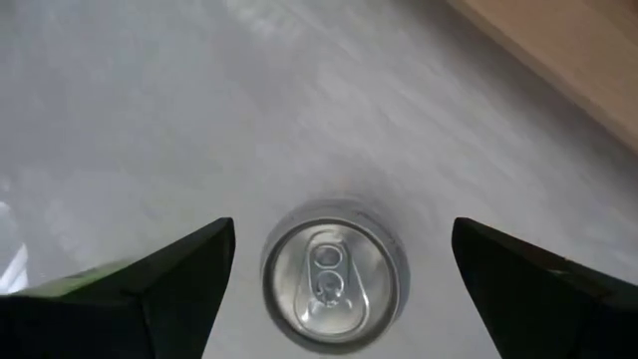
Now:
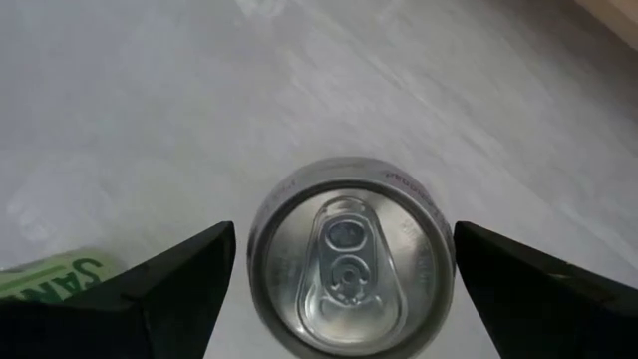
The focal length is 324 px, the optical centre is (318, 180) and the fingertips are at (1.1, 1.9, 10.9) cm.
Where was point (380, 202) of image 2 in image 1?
[352, 235]
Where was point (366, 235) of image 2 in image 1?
[341, 257]
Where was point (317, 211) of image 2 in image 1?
[308, 239]
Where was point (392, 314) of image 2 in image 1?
[358, 313]
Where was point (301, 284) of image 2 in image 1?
[296, 289]
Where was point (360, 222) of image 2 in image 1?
[337, 248]
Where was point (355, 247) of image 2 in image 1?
[333, 265]
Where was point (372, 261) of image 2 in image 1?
[345, 276]
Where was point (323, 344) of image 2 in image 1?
[310, 333]
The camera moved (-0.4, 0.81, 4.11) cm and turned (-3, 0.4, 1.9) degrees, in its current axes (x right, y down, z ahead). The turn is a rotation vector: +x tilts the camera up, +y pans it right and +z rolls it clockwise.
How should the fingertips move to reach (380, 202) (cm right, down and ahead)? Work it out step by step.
In image 1: (352, 235)
Lens distortion: small
With the camera's turn undone = (352, 235) rotated by (3, -0.4, -1.9) degrees = (351, 217)
Disparity in x = 351 − 380 = -29 px
Pixels from centre = 351 − 318 = 33 px
Depth = (focal length × move right − pixels from centre × move ahead) ÷ disparity = (324 × (-0.4) − 33 × 4.11) ÷ (-29) = (-129.6 − 135.63) ÷ (-29) = -265.23 ÷ (-29) = 9.1 cm
Right of the camera = (x − centre x) × depth ÷ focal length = (380 − 318) × 9.1 ÷ 324 = 1.7 cm
Down from the camera = (y − centre y) × depth ÷ focal length = (202 − 180) × 9.1 ÷ 324 = 0.6 cm
Offset = (right, down, depth) − fingertips = (1.7, 0.6, 9.1) − (1.1, 1.9, 10.9) = (0.6, -1.3, -1.8) cm
Would closing now pinch that exact spot? maybe
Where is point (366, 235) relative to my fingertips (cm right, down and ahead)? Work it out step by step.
In image 1: (341, 257)
Lens distortion: small
With the camera's turn undone = (341, 257) rotated by (3, -0.4, -1.9) degrees = (341, 238)
Disparity in x = 341 − 366 = -25 px
Pixels from centre = 341 − 318 = 23 px
Depth = (focal length × move right − pixels from centre × move ahead) ÷ disparity = (324 × (-0.4) − 23 × 4.11) ÷ (-25) = (-129.6 − 94.53) ÷ (-25) = -224.13 ÷ (-25) = 9.0 cm
Right of the camera = (x − centre x) × depth ÷ focal length = (366 − 318) × 9.0 ÷ 324 = 1.3 cm
Down from the camera = (y − centre y) × depth ÷ focal length = (235 − 180) × 9.0 ÷ 324 = 1.5 cm
Offset = (right, down, depth) − fingertips = (1.3, 1.5, 9.0) − (1.1, 1.9, 10.9) = (0.2, -0.4, -1.9) cm
Would closing now pinch that exact spot? maybe
